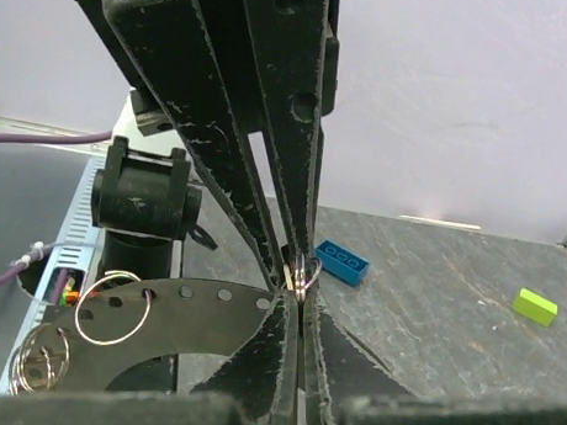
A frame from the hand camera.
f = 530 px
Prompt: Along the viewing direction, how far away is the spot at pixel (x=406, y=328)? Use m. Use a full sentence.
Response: The estimated depth of the spot at pixel (x=406, y=328) from the camera is 0.59 m.

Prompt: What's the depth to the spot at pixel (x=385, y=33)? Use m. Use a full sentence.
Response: The depth of the spot at pixel (x=385, y=33) is 0.74 m.

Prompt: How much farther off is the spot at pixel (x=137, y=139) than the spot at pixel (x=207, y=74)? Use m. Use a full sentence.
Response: In this image, the spot at pixel (x=137, y=139) is behind the spot at pixel (x=207, y=74) by roughly 0.30 m.

